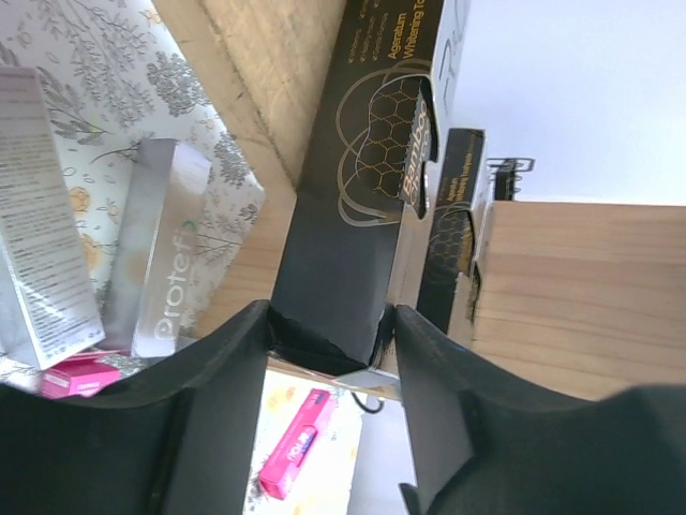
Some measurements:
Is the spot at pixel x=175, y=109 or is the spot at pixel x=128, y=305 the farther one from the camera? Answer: the spot at pixel x=175, y=109
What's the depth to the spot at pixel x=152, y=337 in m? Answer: 0.319m
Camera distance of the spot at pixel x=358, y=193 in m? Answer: 0.145m
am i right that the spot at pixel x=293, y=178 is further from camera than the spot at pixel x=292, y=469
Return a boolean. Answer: false
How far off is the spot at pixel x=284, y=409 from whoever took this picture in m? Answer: 0.580m
